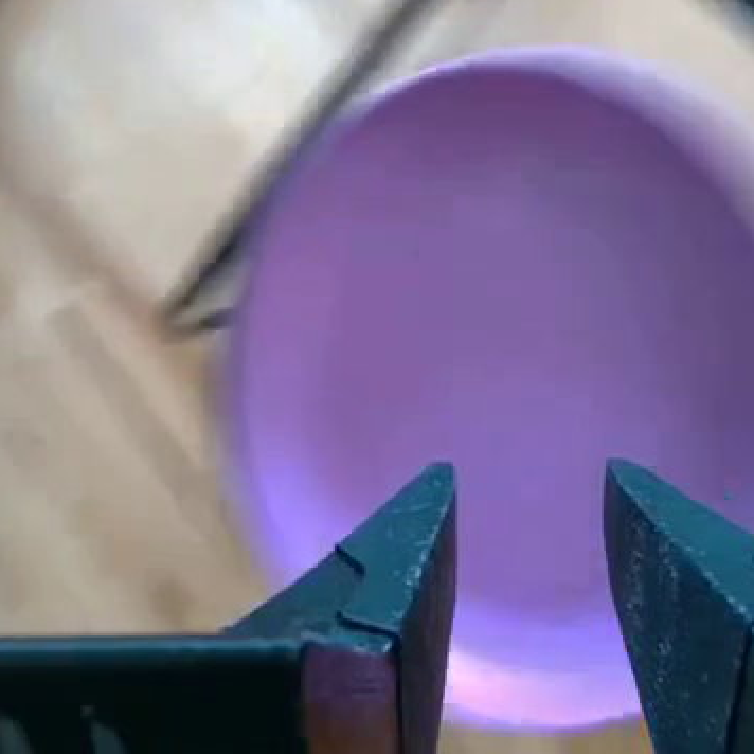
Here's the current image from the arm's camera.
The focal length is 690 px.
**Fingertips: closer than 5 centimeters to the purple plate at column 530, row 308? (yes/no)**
no

